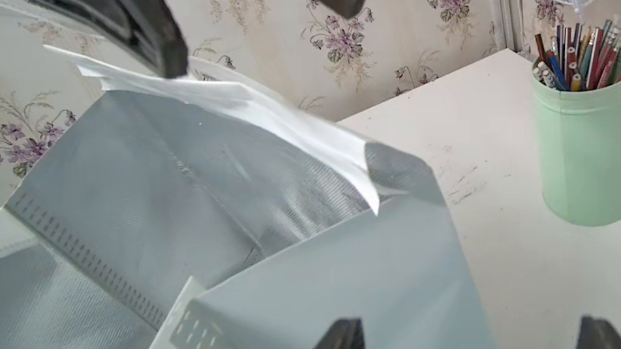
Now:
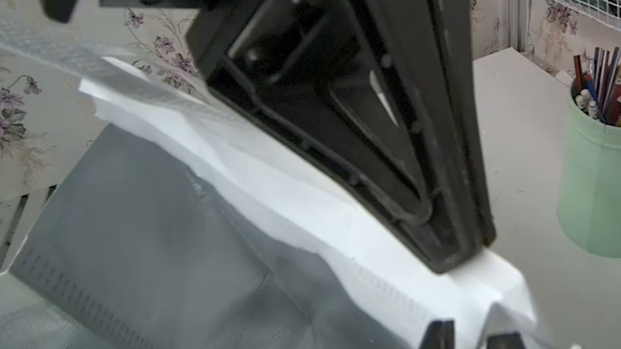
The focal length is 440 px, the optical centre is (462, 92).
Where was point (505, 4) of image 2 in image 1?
[498, 8]
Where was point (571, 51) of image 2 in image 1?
hidden
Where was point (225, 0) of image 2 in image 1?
moved
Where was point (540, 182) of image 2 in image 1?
[527, 165]
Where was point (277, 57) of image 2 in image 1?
moved
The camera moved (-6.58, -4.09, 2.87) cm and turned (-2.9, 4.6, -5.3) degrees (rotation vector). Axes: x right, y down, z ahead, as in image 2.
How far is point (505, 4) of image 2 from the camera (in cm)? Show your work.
Match in image 1: (498, 8)
Lens distortion: small, but non-square pixels can throw off triangulation
Depth by eye ≈ 83.0 cm
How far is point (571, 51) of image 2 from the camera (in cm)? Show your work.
Match in image 1: hidden, so can't triangulate
Depth by eye ≈ 75.0 cm
